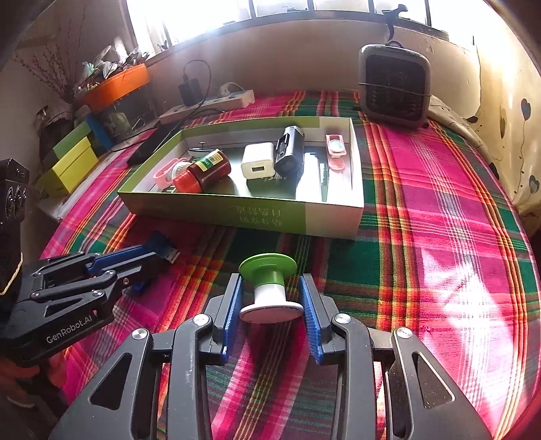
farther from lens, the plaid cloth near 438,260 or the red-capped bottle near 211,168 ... The red-capped bottle.
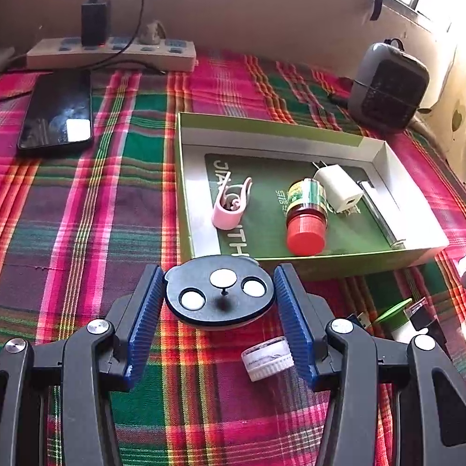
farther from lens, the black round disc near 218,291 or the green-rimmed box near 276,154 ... The green-rimmed box.
